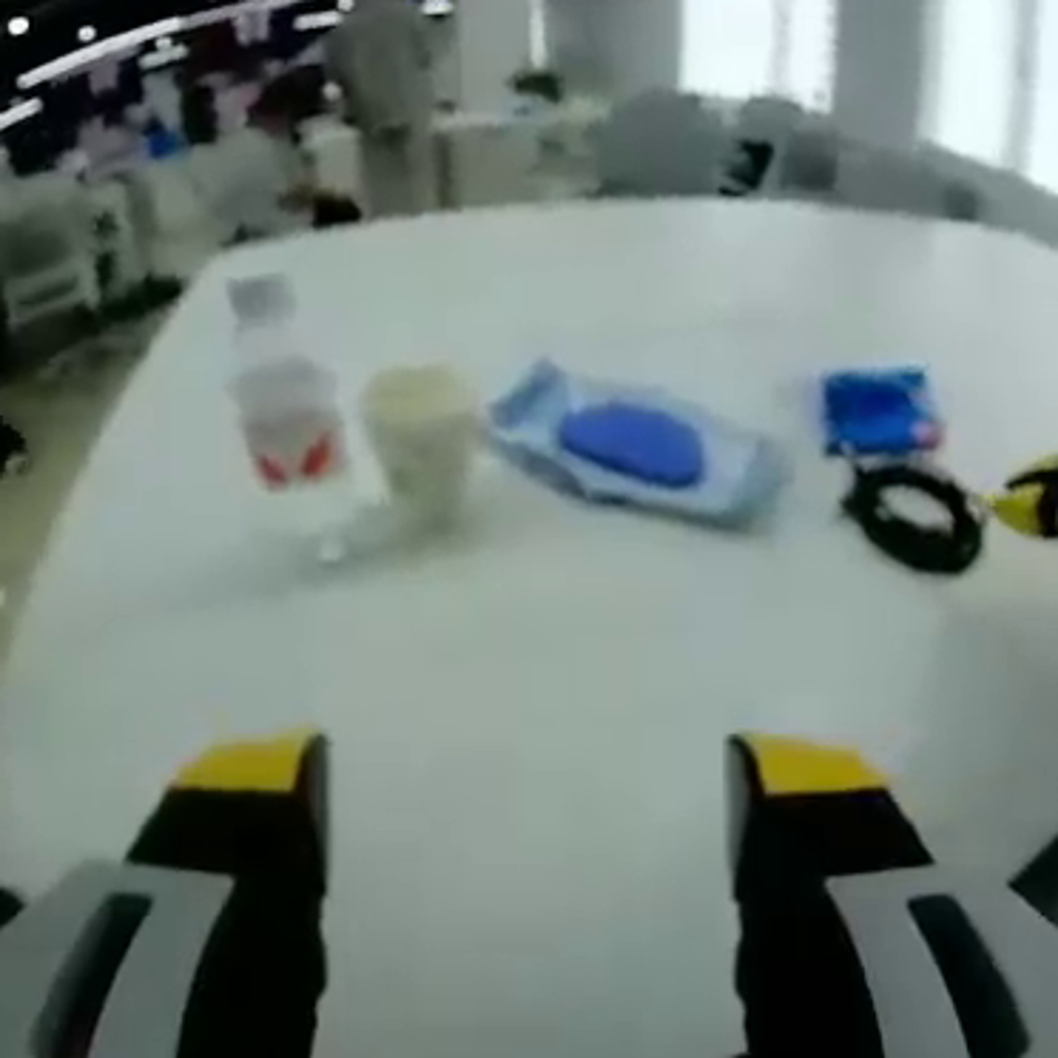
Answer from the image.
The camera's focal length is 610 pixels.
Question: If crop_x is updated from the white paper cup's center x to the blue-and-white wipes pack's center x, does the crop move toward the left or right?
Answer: right

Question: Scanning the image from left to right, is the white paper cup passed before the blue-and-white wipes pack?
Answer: yes

